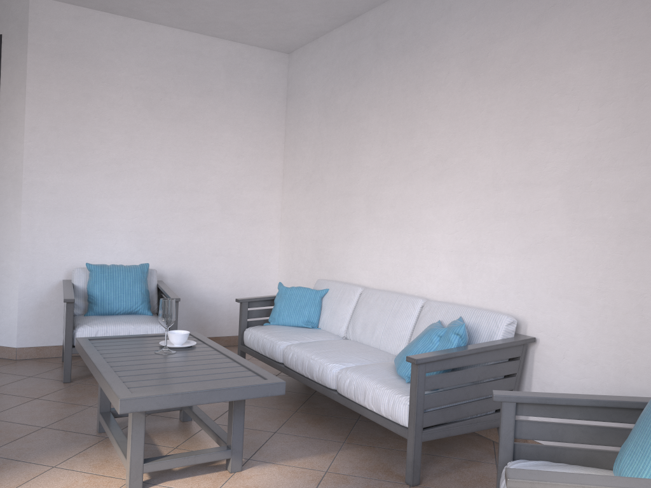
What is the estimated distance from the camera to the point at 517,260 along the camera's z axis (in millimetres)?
3114

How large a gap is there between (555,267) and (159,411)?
2.31 m

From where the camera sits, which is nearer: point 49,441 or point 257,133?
point 49,441

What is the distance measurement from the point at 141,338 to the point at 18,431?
774mm

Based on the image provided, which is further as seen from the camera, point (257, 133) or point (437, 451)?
point (257, 133)

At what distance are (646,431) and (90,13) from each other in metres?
4.86

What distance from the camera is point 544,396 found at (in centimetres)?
198

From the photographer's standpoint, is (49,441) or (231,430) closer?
(231,430)

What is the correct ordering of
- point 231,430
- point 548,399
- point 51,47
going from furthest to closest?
1. point 51,47
2. point 231,430
3. point 548,399

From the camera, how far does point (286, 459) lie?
111 inches

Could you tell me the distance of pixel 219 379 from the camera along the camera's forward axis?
2.52 metres

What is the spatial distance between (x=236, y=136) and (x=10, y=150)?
190 centimetres

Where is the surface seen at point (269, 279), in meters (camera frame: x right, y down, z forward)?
(-0.56, 0.35, 5.62)

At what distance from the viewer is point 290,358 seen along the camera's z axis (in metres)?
3.63

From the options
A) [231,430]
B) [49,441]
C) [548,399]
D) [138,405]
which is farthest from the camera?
[49,441]

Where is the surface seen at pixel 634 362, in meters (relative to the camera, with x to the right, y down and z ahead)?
(1.39, 0.53, 2.54)

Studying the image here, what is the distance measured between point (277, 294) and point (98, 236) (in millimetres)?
1650

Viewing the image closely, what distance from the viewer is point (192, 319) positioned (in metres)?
5.24

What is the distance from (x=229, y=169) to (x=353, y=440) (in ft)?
10.0

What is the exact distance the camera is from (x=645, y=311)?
2.50m

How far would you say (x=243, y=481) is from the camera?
100 inches

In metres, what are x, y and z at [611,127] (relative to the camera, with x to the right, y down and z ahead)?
(1.35, -0.55, 2.67)

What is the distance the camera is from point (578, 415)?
198 centimetres
